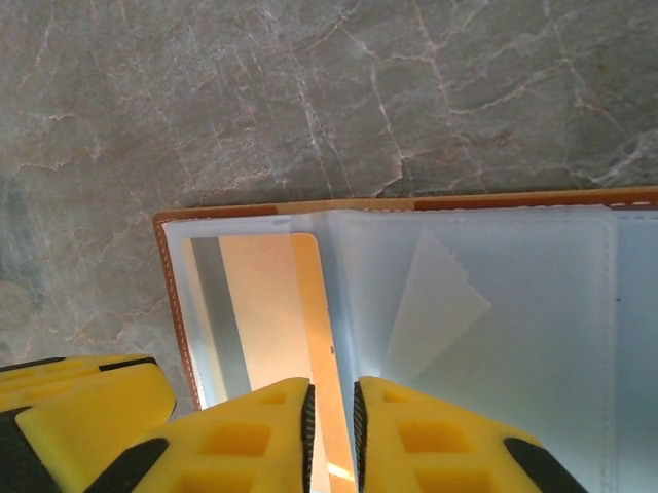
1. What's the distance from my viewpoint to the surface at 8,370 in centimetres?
Approximately 12.9 centimetres.
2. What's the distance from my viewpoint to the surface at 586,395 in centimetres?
Approximately 8.4 centimetres.
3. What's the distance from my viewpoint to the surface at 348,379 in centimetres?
Approximately 11.2 centimetres.
